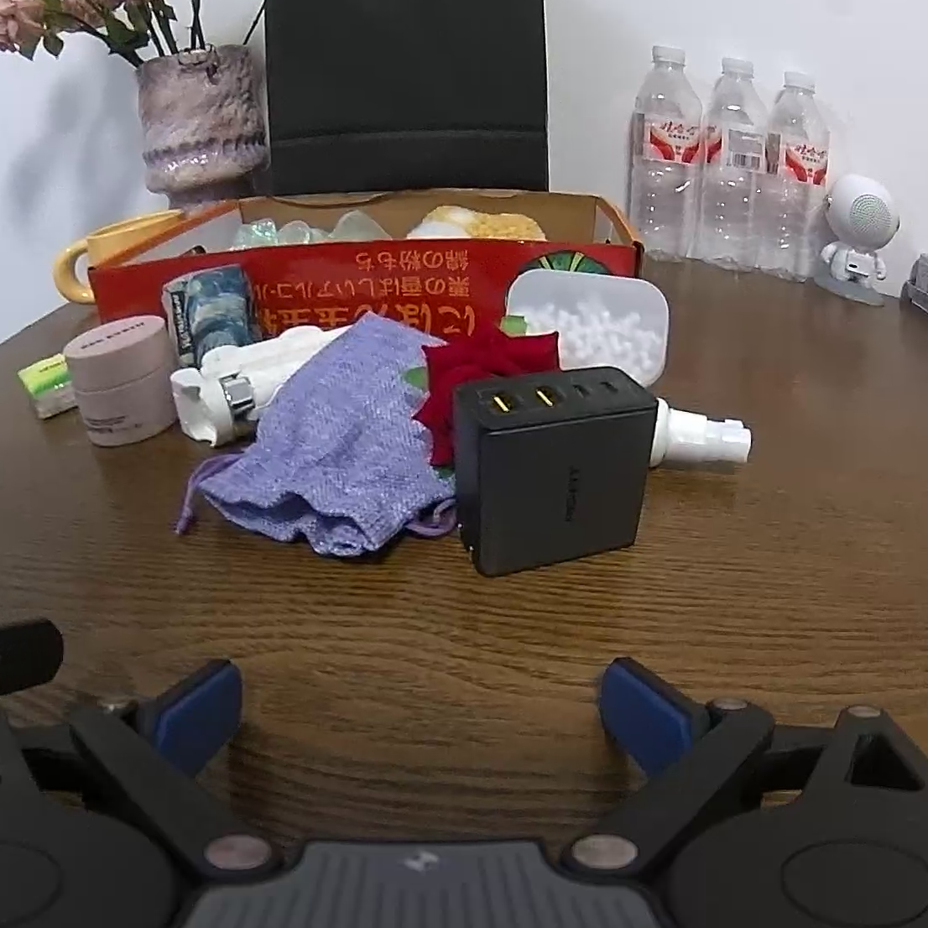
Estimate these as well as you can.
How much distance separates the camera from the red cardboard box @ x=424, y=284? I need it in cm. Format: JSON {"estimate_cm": 30.3}
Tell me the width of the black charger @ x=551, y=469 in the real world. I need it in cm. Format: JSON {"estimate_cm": 6.1}
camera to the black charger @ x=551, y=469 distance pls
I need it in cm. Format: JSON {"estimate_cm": 17.6}
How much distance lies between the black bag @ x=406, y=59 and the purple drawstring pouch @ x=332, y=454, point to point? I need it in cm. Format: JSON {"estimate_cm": 41.0}
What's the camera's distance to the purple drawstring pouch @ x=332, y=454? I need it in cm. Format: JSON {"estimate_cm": 22.2}
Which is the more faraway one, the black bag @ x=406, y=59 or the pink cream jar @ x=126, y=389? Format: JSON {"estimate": "black bag"}
